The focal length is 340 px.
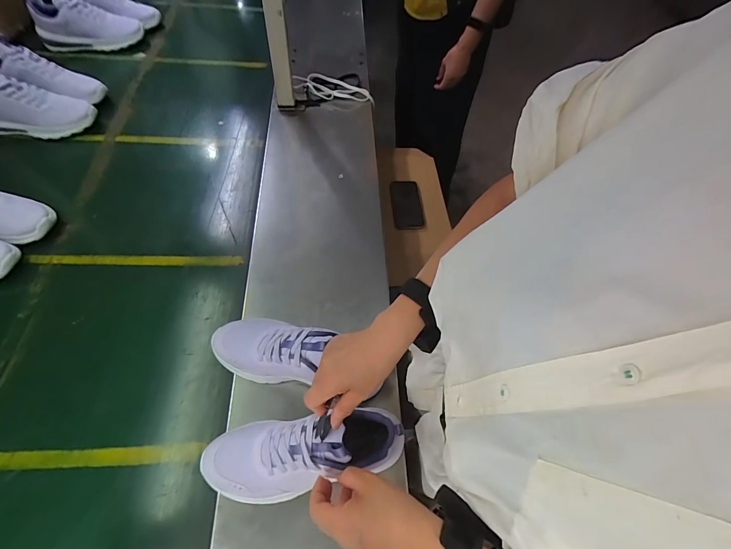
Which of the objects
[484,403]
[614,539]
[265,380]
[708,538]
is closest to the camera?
[708,538]

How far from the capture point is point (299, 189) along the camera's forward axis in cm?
74.1

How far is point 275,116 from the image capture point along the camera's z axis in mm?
840

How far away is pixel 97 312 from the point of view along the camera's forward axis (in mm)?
611

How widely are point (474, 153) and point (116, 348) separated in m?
1.594

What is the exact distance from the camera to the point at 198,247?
0.714 metres

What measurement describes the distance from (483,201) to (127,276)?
642 mm

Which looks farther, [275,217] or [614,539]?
[275,217]

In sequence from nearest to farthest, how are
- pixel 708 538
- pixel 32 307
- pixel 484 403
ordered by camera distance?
pixel 708 538 → pixel 484 403 → pixel 32 307

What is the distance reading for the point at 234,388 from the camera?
1.709 feet

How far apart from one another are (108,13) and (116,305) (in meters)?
0.818

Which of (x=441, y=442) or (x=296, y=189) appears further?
(x=296, y=189)

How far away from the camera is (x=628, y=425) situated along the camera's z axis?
0.169 m

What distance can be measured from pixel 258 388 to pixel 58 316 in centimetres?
39.2

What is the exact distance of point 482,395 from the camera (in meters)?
0.275

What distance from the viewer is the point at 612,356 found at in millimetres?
182

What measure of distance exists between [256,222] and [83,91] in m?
0.512

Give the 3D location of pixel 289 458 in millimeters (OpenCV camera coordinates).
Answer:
(-95, 230, 425)

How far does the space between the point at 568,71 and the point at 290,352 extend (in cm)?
42.8

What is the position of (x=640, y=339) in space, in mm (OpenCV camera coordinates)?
(139, 33, 173)

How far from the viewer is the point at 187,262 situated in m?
0.663

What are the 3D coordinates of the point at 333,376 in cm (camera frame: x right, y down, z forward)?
(-3.5, 11.2, 37.3)

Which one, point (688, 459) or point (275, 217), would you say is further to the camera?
point (275, 217)
